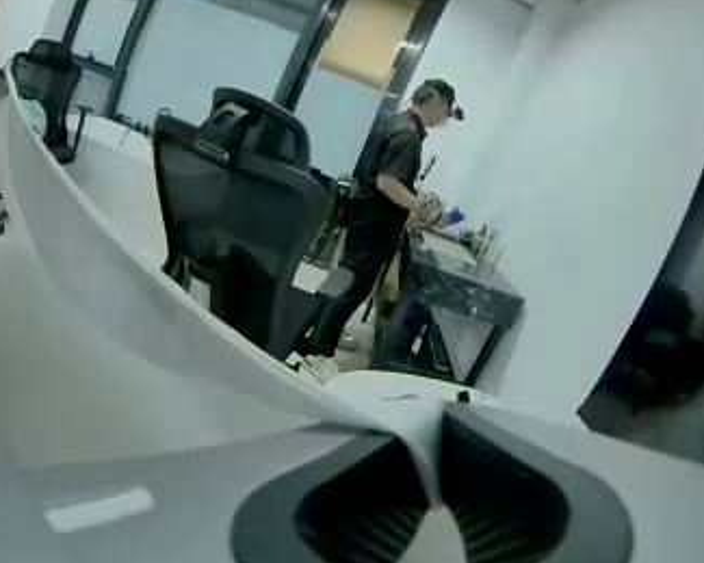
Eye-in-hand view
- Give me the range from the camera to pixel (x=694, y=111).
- about 0.52 meters
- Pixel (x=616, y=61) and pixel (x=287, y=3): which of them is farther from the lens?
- pixel (x=287, y=3)
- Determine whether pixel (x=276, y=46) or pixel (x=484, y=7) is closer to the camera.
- pixel (x=484, y=7)
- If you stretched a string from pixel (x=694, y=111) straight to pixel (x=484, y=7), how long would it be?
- about 2.01 meters
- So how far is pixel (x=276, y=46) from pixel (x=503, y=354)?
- about 2.80 meters
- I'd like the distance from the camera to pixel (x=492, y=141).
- about 1.90 meters
